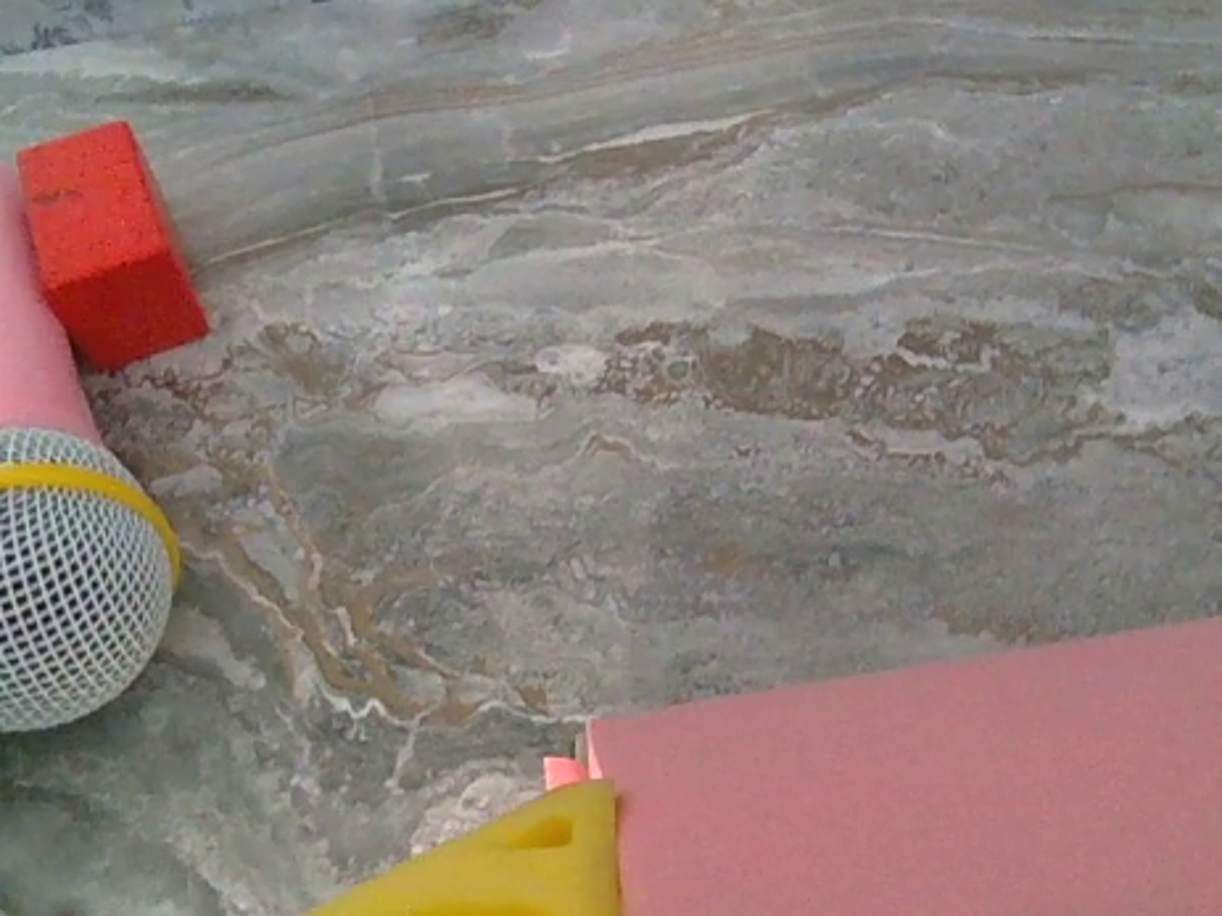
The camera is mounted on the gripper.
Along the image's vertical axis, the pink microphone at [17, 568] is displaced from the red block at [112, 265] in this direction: down.
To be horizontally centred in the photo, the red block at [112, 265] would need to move right.
